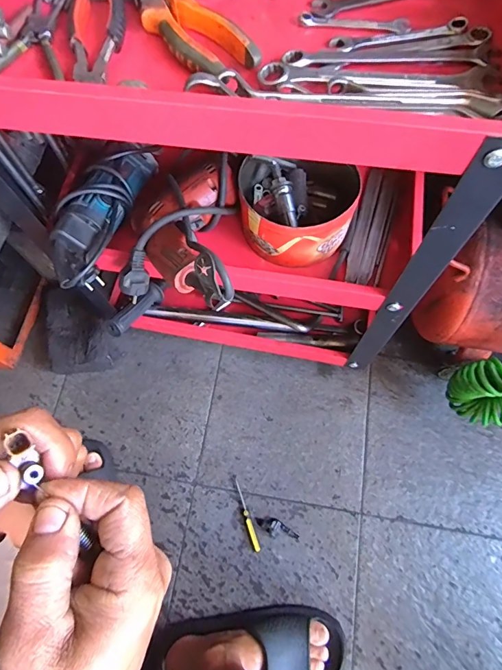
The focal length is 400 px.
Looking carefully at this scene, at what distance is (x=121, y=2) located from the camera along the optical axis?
0.365 m

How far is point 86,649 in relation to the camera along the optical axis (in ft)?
0.566

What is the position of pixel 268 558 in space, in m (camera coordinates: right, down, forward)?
(0.029, 0.374, 0.664)

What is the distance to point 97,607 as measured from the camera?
0.589ft

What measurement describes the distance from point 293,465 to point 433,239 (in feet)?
1.590

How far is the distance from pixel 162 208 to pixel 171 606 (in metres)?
0.613

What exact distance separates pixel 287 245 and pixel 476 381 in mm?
353

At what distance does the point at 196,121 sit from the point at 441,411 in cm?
66.7

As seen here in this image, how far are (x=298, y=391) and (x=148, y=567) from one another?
59.4 cm

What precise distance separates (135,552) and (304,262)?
417 millimetres

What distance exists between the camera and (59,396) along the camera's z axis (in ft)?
2.524

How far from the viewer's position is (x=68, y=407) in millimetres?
761

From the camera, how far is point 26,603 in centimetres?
17.1

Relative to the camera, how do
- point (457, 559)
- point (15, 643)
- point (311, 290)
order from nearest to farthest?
point (15, 643), point (311, 290), point (457, 559)

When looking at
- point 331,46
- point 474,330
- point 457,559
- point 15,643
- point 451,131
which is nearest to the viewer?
point 15,643

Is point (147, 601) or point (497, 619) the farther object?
point (497, 619)

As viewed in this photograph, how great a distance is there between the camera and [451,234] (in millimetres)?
357

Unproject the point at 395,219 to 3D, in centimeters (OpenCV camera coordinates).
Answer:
(20.5, -16.4, 56.7)

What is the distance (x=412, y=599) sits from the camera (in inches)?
25.12

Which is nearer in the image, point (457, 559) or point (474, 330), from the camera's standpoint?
point (474, 330)

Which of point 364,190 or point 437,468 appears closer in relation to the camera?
point 364,190

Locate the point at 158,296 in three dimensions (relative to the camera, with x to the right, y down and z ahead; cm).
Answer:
(-17.0, -7.0, 72.6)

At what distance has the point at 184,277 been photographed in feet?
1.377
